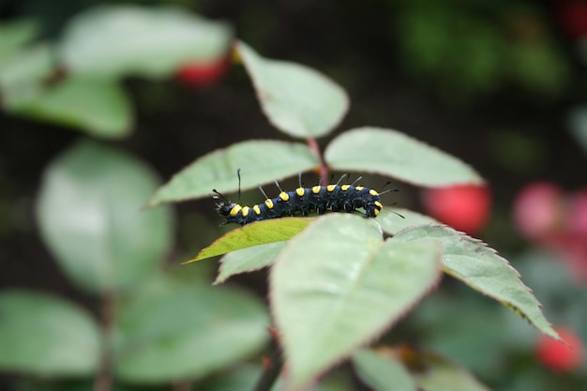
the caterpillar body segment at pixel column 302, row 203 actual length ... 33 mm.
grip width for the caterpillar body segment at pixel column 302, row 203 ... 7 mm.
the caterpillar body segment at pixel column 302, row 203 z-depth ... 212 mm.
